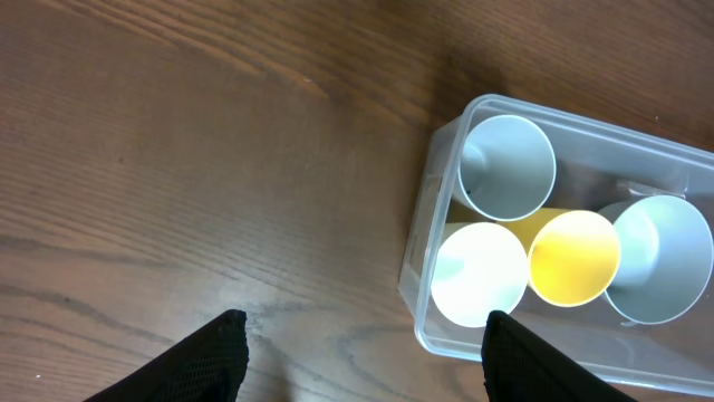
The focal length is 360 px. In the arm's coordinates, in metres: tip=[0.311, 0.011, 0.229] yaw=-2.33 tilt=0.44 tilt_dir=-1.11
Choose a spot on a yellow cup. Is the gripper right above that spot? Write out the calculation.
Yellow cup: at (569, 239)
Going straight down, the gripper lands at: (317, 226)
Error right in the picture ≈ 0.194 m
Error up in the picture ≈ -0.002 m
Picture right, in the arm's axes = (cos(yaw), sin(yaw)) = (cos(-2.33), sin(-2.33)) = (-0.688, -0.725)
Picture up, in the arm's axes = (-sin(yaw), cos(yaw)) = (0.725, -0.688)
Move = error right × picture right + error up × picture up = 0.194 × (-0.688, -0.725) + (-0.002) × (0.725, -0.688) = (-0.135, -0.139) m
Target = tip + move = (0.311, 0.011) + (-0.135, -0.139) = (0.176, -0.128) m
Distance to move = √((-0.135)² + (-0.139)²) = 0.194 m
Lined up (within 0.02 m)? 0.194 ≥ 0.02, so no
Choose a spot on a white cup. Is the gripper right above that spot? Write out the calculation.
White cup: at (507, 168)
Going straight down, the gripper lands at: (317, 226)
Error right in the picture ≈ 0.163 m
Error up in the picture ≈ 0.057 m
Picture right, in the arm's axes = (cos(yaw), sin(yaw)) = (cos(-2.33), sin(-2.33)) = (-0.688, -0.725)
Picture up, in the arm's axes = (-sin(yaw), cos(yaw)) = (0.725, -0.688)
Move = error right × picture right + error up × picture up = 0.163 × (-0.688, -0.725) + 0.057 × (0.725, -0.688) = (-0.071, -0.157) m
Target = tip + move = (0.311, 0.011) + (-0.071, -0.157) = (0.240, -0.146) m
Distance to move = √((-0.071)² + (-0.157)²) = 0.172 m
Lined up (within 0.02 m)? 0.172 ≥ 0.02, so no
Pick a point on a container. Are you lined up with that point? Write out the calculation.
Container: at (620, 165)
Going straight down, the gripper lands at: (317, 226)
Error right in the picture ≈ 0.287 m
Error up in the picture ≈ 0.061 m
Picture right, in the arm's axes = (cos(yaw), sin(yaw)) = (cos(-2.33), sin(-2.33)) = (-0.688, -0.725)
Picture up, in the arm's axes = (-sin(yaw), cos(yaw)) = (0.725, -0.688)
Move = error right × picture right + error up × picture up = 0.287 × (-0.688, -0.725) + 0.061 × (0.725, -0.688) = (-0.153, -0.250) m
Target = tip + move = (0.311, 0.011) + (-0.153, -0.250) = (0.158, -0.239) m
Distance to move = √((-0.153)² + (-0.250)²) = 0.293 m
Lined up (within 0.02 m)? 0.293 ≥ 0.02, so no
